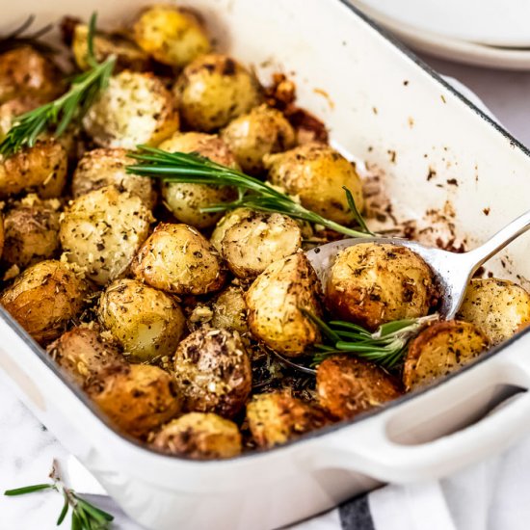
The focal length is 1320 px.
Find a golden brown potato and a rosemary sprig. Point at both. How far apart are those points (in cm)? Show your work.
Golden brown potato: pixel (379, 284), depth: about 46.5 cm
Rosemary sprig: pixel (237, 180), depth: about 50.1 cm
Gap in the image plane: about 6.4 cm
Depth gap = 50.1 - 46.5 = 3.6 cm
Total distance = sqrt(gap in the image plane^2 + depth gap^2) = sqrt(6.4^2 + 3.6^2) = 7.3 cm
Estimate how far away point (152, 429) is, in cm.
43.1
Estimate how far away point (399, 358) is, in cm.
46.2
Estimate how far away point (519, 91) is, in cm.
61.5
